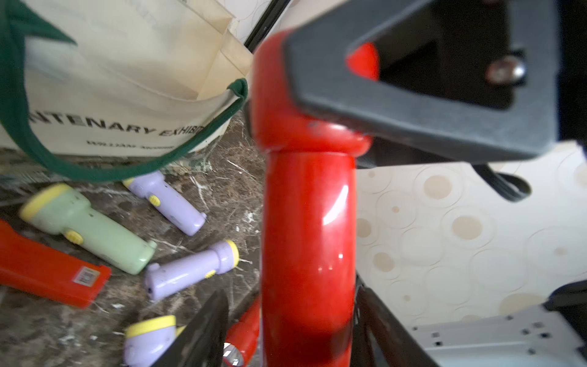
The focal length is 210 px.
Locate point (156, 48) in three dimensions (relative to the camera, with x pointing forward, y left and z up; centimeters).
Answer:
(32.4, 21.2, 20.0)

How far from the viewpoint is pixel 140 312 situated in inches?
9.69

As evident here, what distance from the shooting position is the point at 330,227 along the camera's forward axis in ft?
0.213

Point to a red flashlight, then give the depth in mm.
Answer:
(308,238), 65 mm

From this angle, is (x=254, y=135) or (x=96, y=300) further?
(x=96, y=300)

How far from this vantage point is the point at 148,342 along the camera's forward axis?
20.8cm

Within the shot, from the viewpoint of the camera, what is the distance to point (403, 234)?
57.2 cm

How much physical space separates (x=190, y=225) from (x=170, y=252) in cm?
4.5

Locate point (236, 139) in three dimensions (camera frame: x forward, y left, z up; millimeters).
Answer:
(563, 148, 112)

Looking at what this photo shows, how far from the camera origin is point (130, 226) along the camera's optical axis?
0.285 meters

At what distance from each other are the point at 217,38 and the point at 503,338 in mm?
542

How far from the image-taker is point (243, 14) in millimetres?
588

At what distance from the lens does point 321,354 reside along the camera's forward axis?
6.9cm

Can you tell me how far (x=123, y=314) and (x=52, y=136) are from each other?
18.9cm

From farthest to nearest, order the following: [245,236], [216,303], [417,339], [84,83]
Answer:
[245,236] > [417,339] > [84,83] > [216,303]

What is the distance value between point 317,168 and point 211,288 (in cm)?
32.6

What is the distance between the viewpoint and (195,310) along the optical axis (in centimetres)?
28.7

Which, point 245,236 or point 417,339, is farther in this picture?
point 245,236
